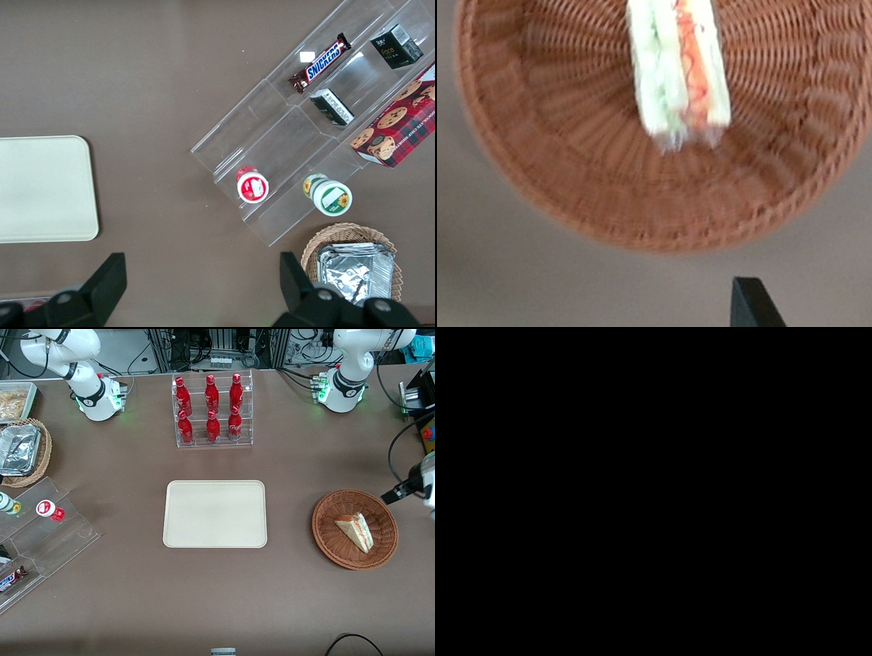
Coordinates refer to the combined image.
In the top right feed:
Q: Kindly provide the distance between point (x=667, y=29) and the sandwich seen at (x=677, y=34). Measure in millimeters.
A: About 7 mm apart.
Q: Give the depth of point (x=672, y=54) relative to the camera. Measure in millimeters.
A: That's 324 mm.
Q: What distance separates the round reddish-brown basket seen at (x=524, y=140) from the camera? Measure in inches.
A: It's roughly 16.8 in from the lens.
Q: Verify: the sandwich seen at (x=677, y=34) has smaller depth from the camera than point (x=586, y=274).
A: yep
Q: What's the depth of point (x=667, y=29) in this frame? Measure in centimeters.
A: The camera is 32.9 cm from point (x=667, y=29).
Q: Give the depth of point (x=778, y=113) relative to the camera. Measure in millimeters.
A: About 432 mm.
